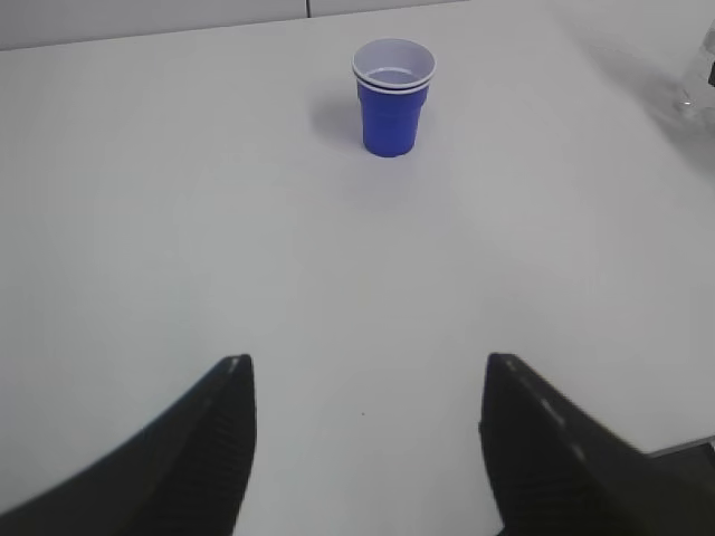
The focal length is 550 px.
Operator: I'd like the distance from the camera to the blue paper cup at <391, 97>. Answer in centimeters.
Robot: Somewhere near 46.0 centimeters.
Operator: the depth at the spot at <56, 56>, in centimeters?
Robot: Estimated at 61.9 centimeters.
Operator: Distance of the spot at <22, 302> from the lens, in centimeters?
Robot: Approximately 41.8 centimeters.
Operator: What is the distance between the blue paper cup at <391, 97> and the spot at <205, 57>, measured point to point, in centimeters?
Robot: About 27.3 centimeters, straight-line.
